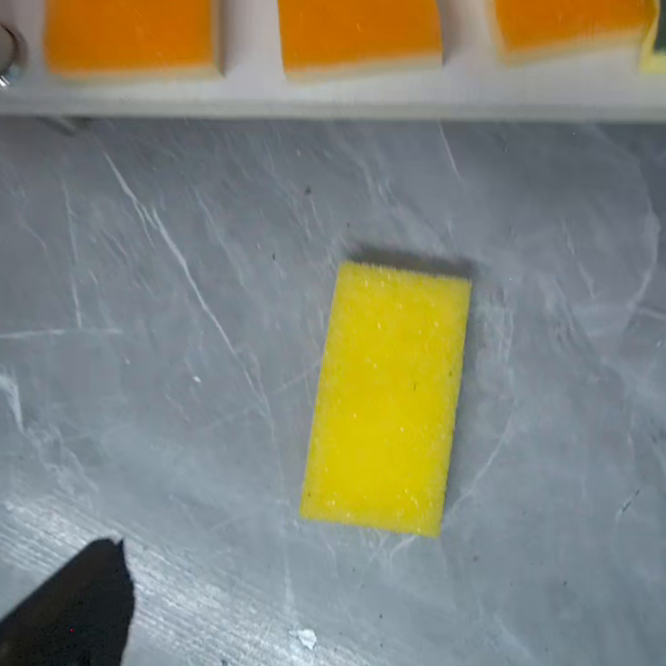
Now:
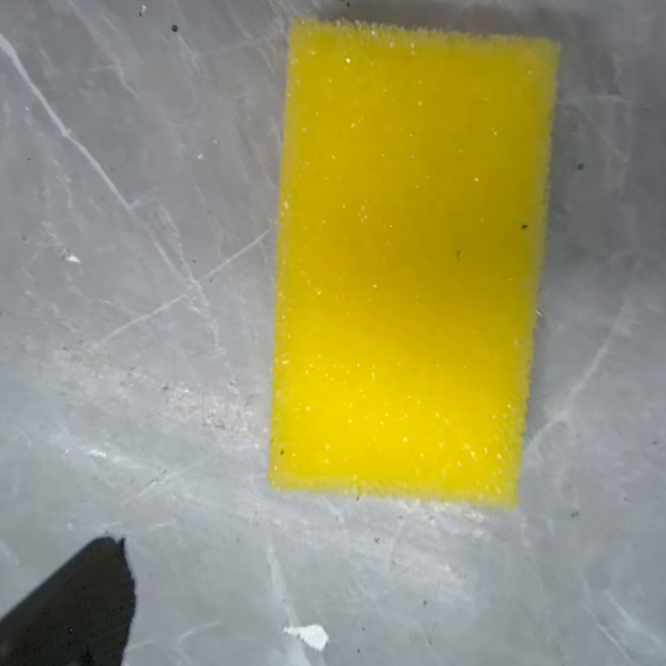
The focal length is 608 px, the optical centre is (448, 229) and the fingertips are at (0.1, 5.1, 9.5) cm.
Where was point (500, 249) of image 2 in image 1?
[436, 386]
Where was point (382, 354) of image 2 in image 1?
[368, 441]
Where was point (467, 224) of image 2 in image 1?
[420, 370]
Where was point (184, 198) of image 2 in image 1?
[265, 348]
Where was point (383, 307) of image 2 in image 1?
[372, 414]
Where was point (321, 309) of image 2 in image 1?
[338, 413]
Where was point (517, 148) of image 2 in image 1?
[448, 332]
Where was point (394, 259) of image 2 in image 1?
[380, 387]
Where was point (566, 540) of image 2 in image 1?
[470, 576]
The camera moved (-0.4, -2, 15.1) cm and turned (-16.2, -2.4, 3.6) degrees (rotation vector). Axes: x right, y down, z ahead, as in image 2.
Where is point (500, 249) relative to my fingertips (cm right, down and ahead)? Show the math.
Match in image 1: (436, 386)
Lens distortion: small, but non-square pixels can throw off triangulation
Depth: about 16.0 cm
Right of the camera = (x - centre x) * depth / focal length = (500 - 448) * 16.0 / 608 = 1.4 cm
Down from the camera = (y - centre y) * depth / focal length = (249 - 229) * 16.0 / 608 = 0.5 cm
Offset = (right, down, depth) - fingertips = (1.4, 0.5, 16.0) - (0.1, 5.1, 9.5) = (1.3, -4.6, 6.5) cm
Would closing now pinch that exact spot? no
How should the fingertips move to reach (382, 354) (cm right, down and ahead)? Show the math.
Match in image 1: (368, 441)
Lens distortion: small, but non-square pixels can throw off triangulation
Depth: about 16.4 cm
Right of the camera: about -1.8 cm
Down from the camera: about 3.1 cm
Offset = (right, down, depth) - fingertips = (-1.8, 3.1, 16.4) - (0.1, 5.1, 9.5) = (-1.9, -2.0, 6.9) cm
Would closing now pinch that exact spot? no
